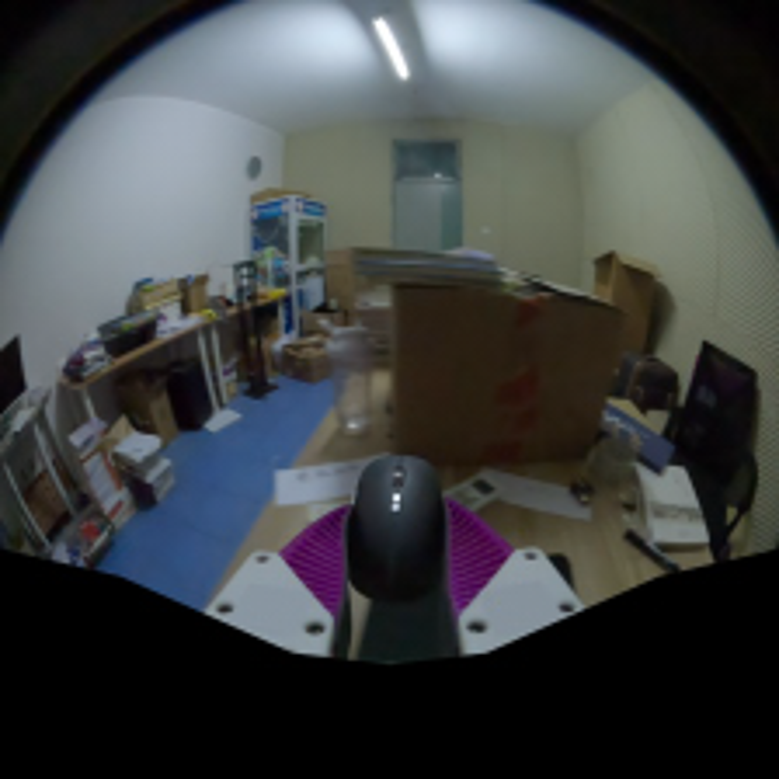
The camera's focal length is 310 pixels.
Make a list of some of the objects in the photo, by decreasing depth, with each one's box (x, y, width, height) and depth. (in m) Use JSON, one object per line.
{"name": "brown cardboard box", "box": [303, 310, 45, 27], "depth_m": 3.144}
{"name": "brown cardboard box", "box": [282, 337, 48, 46], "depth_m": 2.648}
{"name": "brown cardboard box", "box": [181, 275, 28, 38], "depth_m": 1.990}
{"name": "black computer tower", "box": [167, 358, 45, 73], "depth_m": 1.814}
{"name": "brown cardboard box", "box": [115, 372, 62, 73], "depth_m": 1.532}
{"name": "brown cardboard box", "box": [595, 250, 62, 105], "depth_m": 1.430}
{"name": "clear plastic bottle", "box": [327, 327, 45, 108], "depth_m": 0.550}
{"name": "white paper sheet", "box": [275, 456, 104, 48], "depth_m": 0.483}
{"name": "white paper sheet", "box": [483, 469, 108, 53], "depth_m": 0.458}
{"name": "brown cardboard box", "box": [393, 285, 230, 181], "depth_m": 0.448}
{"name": "stack of papers", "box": [355, 250, 156, 39], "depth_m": 0.432}
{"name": "wooden desk", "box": [212, 369, 501, 288], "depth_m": 0.290}

